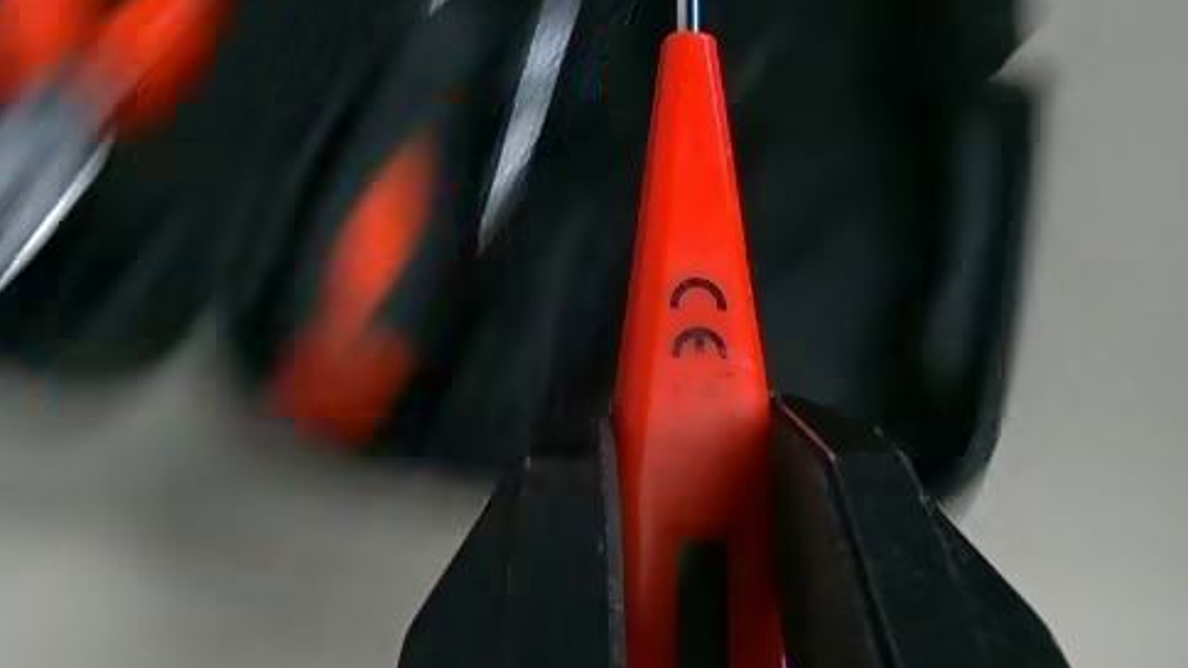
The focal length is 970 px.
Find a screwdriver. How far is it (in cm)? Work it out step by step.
Pixel: (703, 642)
Opposite edges: (614, 411), (769, 408)
Span in pixels = √((769 - 614)² + (411 - 408)²) = 155 px
True span ≈ 1.5 cm
Distance = focal length × true span / span in pixels = 970 × 1.5 / 155 = 9.4 cm
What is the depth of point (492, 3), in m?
0.194
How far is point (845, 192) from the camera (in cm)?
19.9
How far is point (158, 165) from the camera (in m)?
0.182
